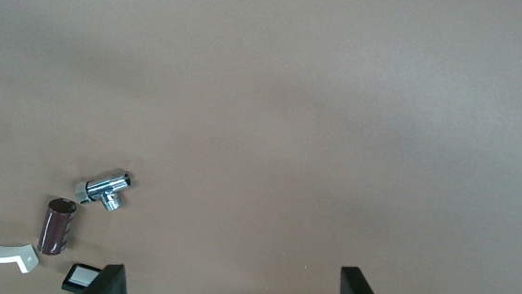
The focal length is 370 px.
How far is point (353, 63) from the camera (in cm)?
39.3
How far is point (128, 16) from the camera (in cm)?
36.7
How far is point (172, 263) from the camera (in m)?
0.465
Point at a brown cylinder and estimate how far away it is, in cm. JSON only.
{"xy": [57, 225], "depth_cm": 41.1}
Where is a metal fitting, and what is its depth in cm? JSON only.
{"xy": [105, 191], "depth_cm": 40.8}
